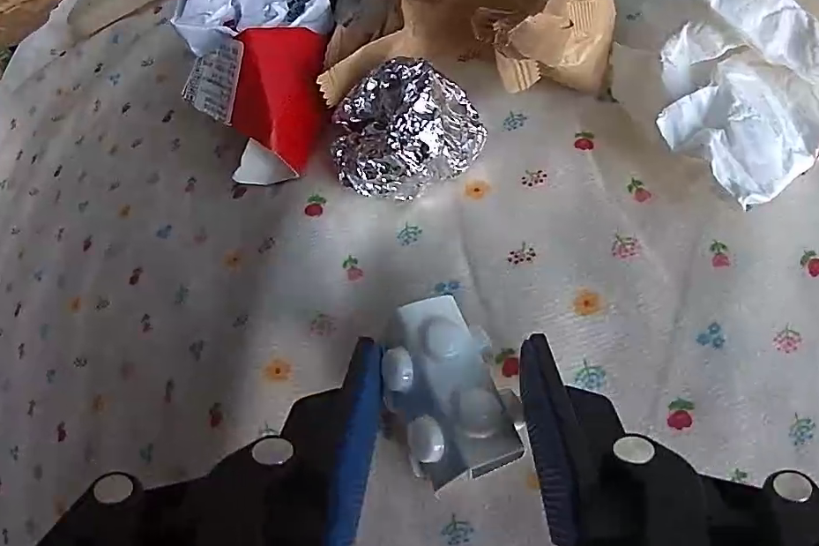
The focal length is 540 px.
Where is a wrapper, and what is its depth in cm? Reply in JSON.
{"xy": [405, 125], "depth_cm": 14.3}
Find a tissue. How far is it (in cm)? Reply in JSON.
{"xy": [763, 61], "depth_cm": 14.2}
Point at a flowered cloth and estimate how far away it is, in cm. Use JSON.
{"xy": [195, 316], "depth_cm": 17.1}
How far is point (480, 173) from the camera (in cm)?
17.1
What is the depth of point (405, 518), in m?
0.121
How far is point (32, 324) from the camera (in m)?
0.196
